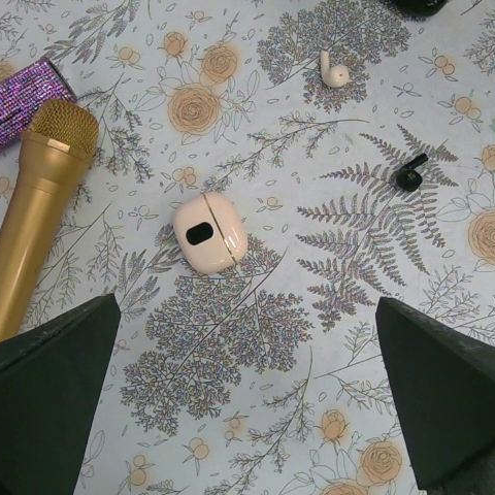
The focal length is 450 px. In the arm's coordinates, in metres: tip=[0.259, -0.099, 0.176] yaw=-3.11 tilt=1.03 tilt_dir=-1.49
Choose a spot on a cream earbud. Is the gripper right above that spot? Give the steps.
Cream earbud: pixel (335, 74)
Going straight down, the gripper lands at: (265, 314)
Error right in the picture: about 0.050 m
Error up in the picture: about 0.169 m
Picture right, in the arm's axes = (cos(yaw), sin(yaw)) = (cos(-3.11), sin(-3.11)) = (-1.000, -0.032)
Picture up, in the arm's axes = (-sin(yaw), cos(yaw)) = (0.032, -1.000)
Move = error right * picture right + error up * picture up = 0.050 * (-1.000, -0.032) + 0.169 * (0.032, -1.000) = (-0.045, -0.171) m
New position = tip + move = (0.259, -0.099) + (-0.045, -0.171) = (0.214, -0.270) m
Length of the move = sqrt((-0.045)^2 + (-0.171)^2) = 0.177 m
Lined up (within 0.02 m)? 0.177 >= 0.02, so no
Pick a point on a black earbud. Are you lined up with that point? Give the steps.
Black earbud: pixel (408, 179)
Going straight down, the gripper lands at: (265, 314)
Error right in the picture: about 0.100 m
Error up in the picture: about 0.092 m
Picture right, in the arm's axes = (cos(yaw), sin(yaw)) = (cos(-3.11), sin(-3.11)) = (-1.000, -0.032)
Picture up, in the arm's axes = (-sin(yaw), cos(yaw)) = (0.032, -1.000)
Move = error right * picture right + error up * picture up = 0.100 * (-1.000, -0.032) + 0.092 * (0.032, -1.000) = (-0.097, -0.095) m
New position = tip + move = (0.259, -0.099) + (-0.097, -0.095) = (0.162, -0.194) m
Length of the move = sqrt((-0.097)^2 + (-0.095)^2) = 0.136 m
Lined up (within 0.02 m)? 0.136 >= 0.02, so no
